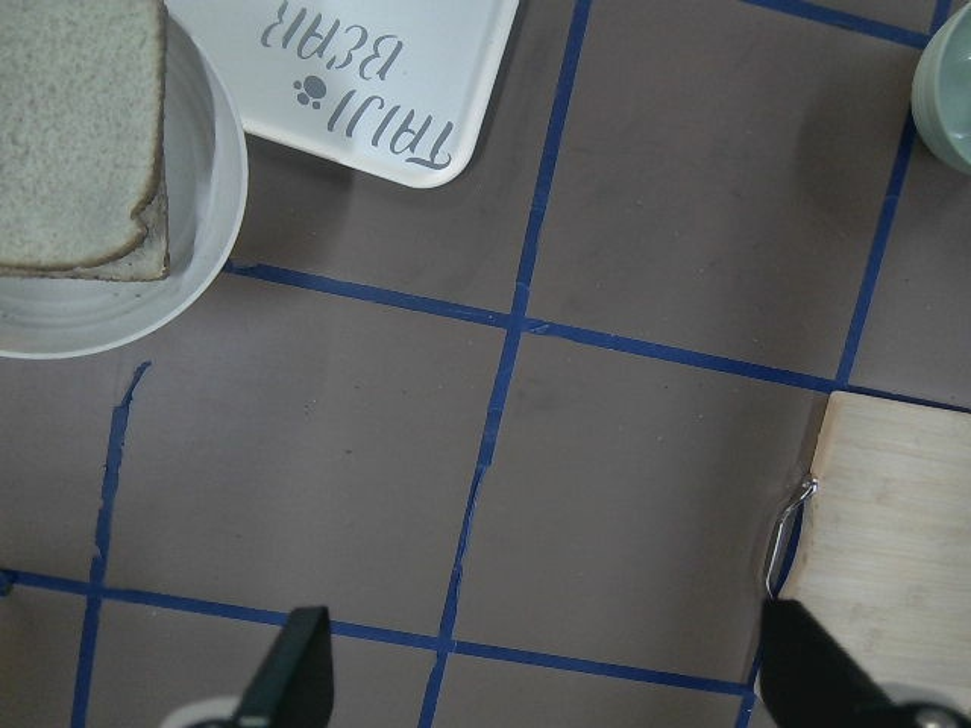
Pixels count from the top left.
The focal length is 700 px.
**Question:** Need the vertical delta between the gripper's pointing axis and the plate at (52, 319) in tool coordinates. Reply in plain English.
**Answer:** The up/down offset of the plate at (52, 319) from the tool axis, in the gripper frame, is 2.4 in up.

**Question:** Before grasping the plate at (52, 319), should you move the gripper right? Reply YES or NO.
**Answer:** NO

**Question:** Forward distance along the gripper's axis, fingertips to the plate at (52, 319)? Reply in plain English.
**Answer:** In the pointing direction, the distance still to close between the jaws and the plate at (52, 319) is 9.3 in.

